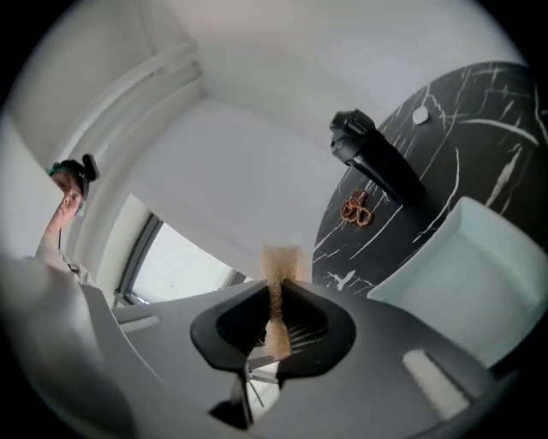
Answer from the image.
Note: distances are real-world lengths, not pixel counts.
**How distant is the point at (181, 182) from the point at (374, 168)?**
around 90.3 cm

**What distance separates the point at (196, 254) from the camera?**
around 93.4 cm

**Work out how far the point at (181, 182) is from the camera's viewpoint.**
around 68.1 cm

